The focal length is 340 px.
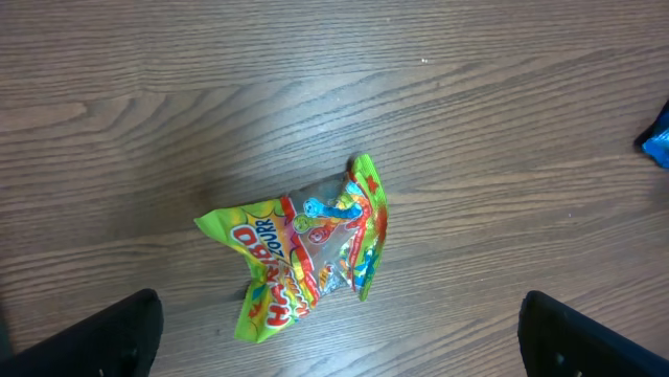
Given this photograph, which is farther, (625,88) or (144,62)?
(625,88)

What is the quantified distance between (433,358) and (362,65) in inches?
12.93

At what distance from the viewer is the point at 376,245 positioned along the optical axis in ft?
1.073

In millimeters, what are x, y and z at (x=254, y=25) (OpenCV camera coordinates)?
(-74, -148, 304)

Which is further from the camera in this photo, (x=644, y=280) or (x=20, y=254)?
(x=644, y=280)

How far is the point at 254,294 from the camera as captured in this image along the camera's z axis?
31.7 centimetres

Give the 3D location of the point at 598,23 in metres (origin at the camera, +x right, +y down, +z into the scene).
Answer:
(0.289, -0.183, 0.370)

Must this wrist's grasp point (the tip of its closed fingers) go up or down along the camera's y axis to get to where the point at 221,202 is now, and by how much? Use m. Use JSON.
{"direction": "up", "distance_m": 0.022}

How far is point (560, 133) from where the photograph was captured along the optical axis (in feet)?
1.242

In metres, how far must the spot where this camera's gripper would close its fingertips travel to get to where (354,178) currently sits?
0.219

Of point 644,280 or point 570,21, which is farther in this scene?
point 644,280

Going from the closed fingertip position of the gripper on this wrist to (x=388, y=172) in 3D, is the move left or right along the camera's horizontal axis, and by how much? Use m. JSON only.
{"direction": "right", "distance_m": 0.054}

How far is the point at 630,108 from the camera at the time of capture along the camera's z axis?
0.392m

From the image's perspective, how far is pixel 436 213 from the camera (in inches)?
14.25

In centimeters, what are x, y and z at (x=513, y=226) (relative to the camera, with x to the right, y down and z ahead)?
(20.1, 4.2, 38.2)

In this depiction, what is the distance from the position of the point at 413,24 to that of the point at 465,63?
0.221 ft

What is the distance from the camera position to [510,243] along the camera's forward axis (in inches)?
15.13

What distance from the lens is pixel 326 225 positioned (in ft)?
0.976

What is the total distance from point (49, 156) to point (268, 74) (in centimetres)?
19.9

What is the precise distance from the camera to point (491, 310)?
0.391 metres

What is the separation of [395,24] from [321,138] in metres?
0.132

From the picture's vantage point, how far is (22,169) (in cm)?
28.3

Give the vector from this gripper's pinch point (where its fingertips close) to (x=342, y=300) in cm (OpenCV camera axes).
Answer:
(0.7, 8.1, 25.9)

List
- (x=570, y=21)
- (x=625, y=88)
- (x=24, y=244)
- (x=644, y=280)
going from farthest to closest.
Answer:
(x=644, y=280) > (x=625, y=88) > (x=570, y=21) > (x=24, y=244)

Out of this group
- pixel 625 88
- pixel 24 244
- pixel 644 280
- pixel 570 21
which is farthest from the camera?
pixel 644 280

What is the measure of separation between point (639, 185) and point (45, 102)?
2.062 ft

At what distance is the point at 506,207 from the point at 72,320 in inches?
17.61
